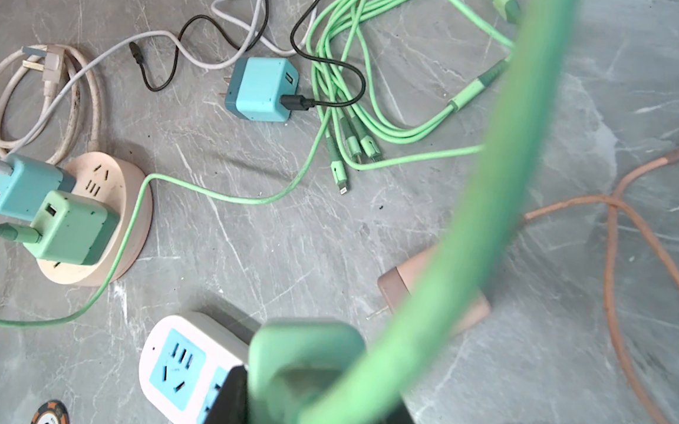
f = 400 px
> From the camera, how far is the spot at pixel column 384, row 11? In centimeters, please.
The camera is 28.2 cm from the spot at pixel column 384, row 11.
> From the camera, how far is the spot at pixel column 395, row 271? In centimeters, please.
The camera is 22.4 cm from the spot at pixel column 395, row 271.
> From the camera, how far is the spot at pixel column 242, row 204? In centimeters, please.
The camera is 27.7 cm from the spot at pixel column 242, row 204.
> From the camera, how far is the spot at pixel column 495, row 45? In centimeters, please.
The camera is 25.4 cm from the spot at pixel column 495, row 45.
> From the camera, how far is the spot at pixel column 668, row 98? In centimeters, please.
The camera is 22.1 cm from the spot at pixel column 668, row 98.
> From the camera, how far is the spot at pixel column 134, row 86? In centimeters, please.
The camera is 35.6 cm from the spot at pixel column 134, row 86.
